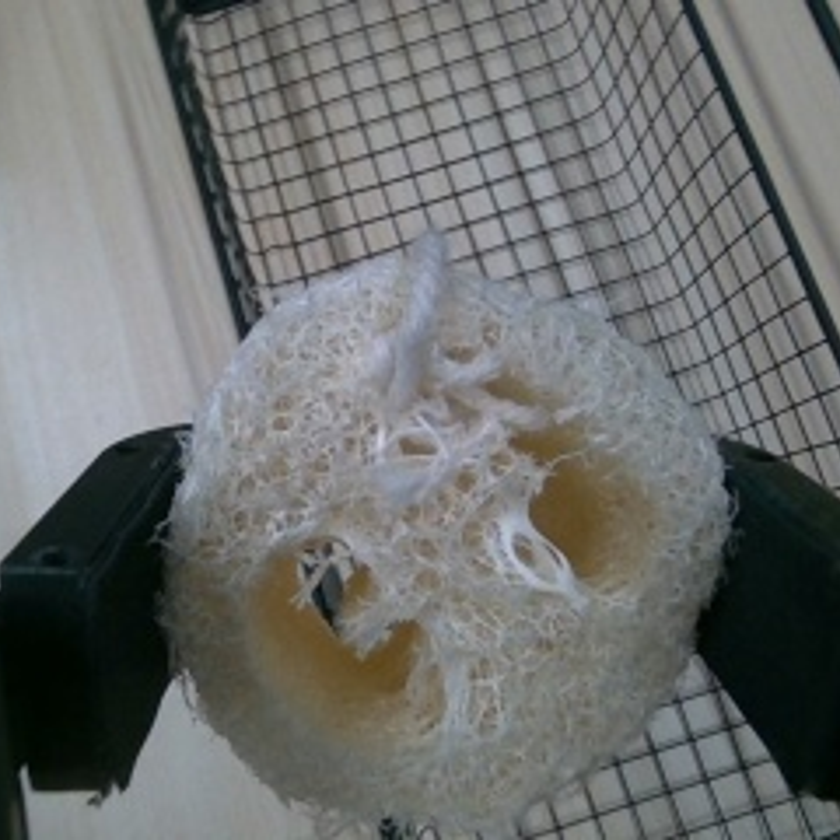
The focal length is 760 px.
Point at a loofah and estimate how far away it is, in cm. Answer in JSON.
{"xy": [453, 456], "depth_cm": 6.5}
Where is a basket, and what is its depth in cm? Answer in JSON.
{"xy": [519, 124], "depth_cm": 29.2}
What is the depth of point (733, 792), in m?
0.248
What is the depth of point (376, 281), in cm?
6.5
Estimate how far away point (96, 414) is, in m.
0.281
